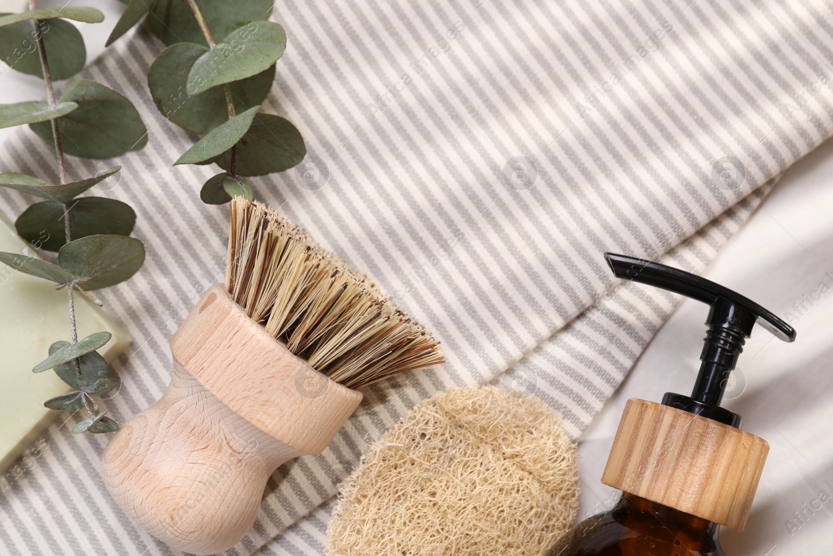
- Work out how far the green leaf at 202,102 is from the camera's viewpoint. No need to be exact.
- It's roughly 23 centimetres from the lens.
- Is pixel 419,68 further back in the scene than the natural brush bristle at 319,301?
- Yep.
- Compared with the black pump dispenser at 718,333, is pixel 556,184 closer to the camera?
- Nope.
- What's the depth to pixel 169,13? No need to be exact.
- 24 centimetres from the camera.
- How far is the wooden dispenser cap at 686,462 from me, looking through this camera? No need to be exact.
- I'd estimate 19 centimetres.
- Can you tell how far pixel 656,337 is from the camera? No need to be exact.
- The depth is 24 centimetres.
